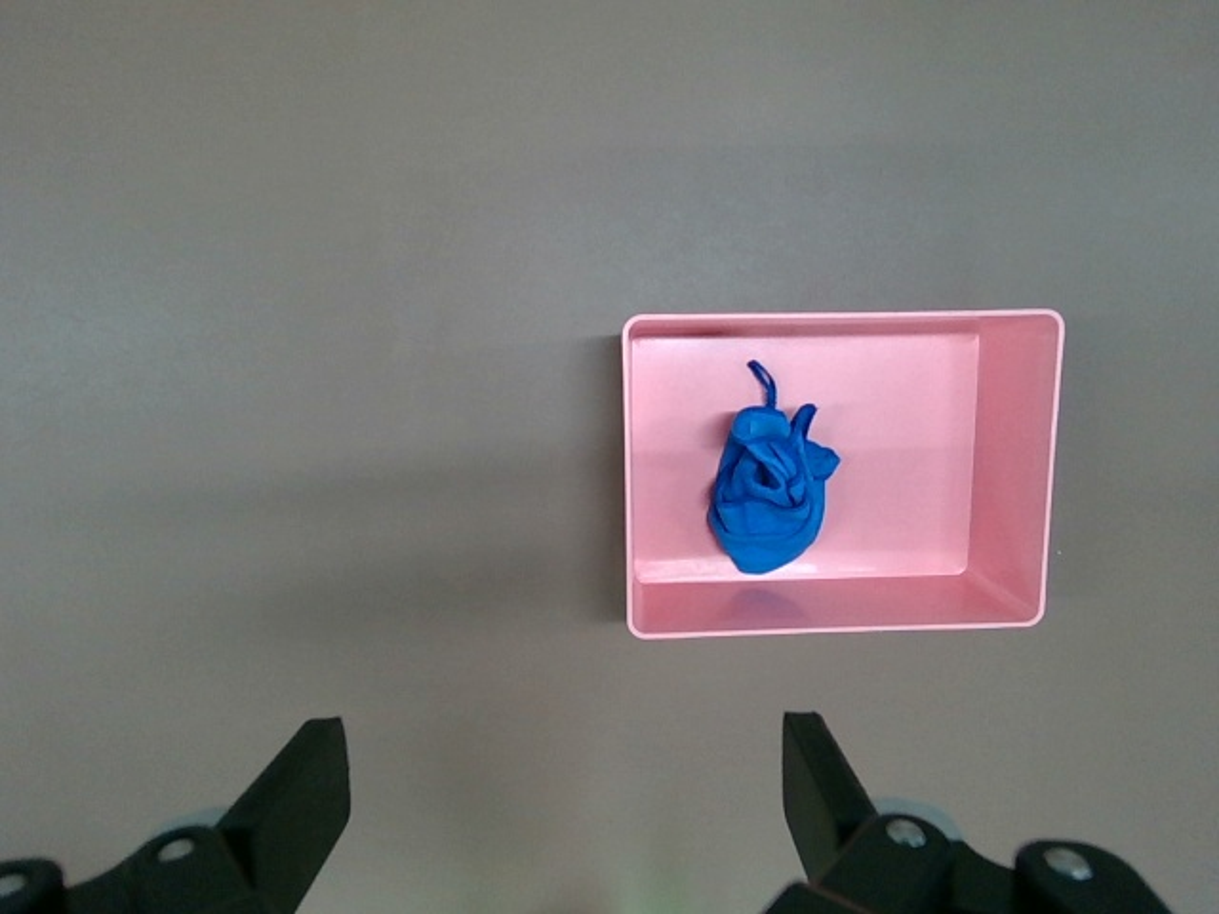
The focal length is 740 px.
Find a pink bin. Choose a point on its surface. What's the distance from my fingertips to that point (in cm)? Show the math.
Where the fingertips would meet: at (565, 728), depth ≈ 16.4 cm
Pink bin: at (938, 400), depth ≈ 63.6 cm
Ahead = object depth − fingertip depth = 63.6 − 16.4 = 47.2 cm
Right of the fingertips ≈ 29.1 cm
Down from the fingertips ≈ -11.1 cm
Total distance = √(ahead² + right² + down²) = √(47.2² + 29.1² + (-11.1)²) = 56.5 cm
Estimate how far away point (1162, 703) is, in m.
0.683
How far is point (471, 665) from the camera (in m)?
0.664
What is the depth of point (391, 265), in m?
0.607
